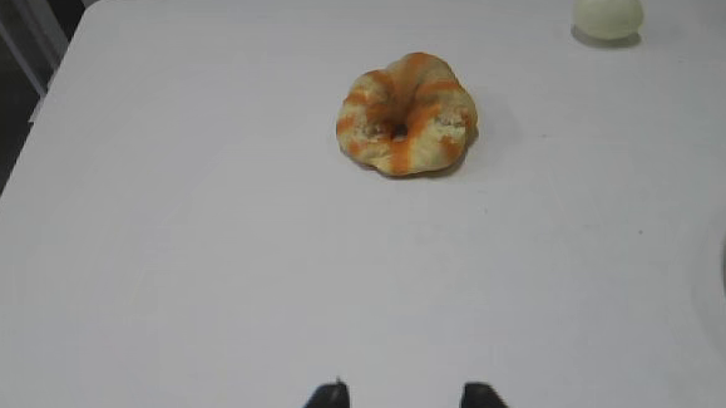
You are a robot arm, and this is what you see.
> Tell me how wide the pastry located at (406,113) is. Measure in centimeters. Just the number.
9.7
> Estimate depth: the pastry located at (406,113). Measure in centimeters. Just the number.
45.1
